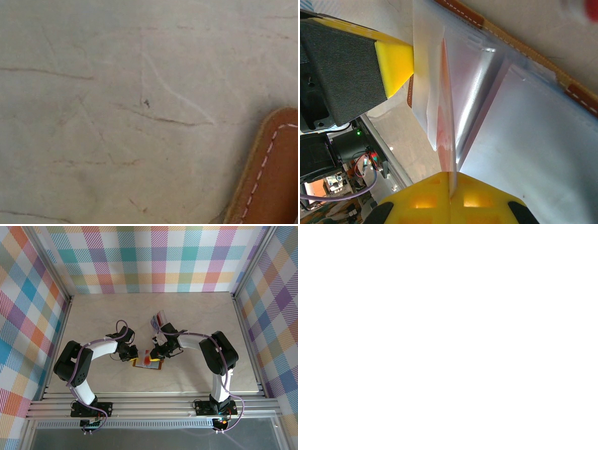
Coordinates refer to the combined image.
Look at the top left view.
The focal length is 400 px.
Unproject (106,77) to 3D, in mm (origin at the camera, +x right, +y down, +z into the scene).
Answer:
(-7, -6, 69)

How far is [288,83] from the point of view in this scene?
7.7 cm

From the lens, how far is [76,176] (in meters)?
0.073

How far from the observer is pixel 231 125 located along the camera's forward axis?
7.7cm

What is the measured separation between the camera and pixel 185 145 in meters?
0.076

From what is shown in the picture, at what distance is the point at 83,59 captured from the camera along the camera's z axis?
0.068 meters

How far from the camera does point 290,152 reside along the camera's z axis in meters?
0.079

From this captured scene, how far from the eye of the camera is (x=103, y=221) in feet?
0.250

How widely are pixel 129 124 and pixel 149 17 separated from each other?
1.8 cm

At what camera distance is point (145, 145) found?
74 mm

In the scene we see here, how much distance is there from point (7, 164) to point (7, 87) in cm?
1.3

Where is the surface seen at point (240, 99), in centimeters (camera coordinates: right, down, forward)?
(1.8, -0.2, 7.6)

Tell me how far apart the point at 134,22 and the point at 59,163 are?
0.089 feet

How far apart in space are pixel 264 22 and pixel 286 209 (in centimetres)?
3.9

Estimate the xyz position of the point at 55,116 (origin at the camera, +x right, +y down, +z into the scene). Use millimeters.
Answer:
(-15, 1, 69)

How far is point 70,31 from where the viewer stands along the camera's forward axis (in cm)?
6.6
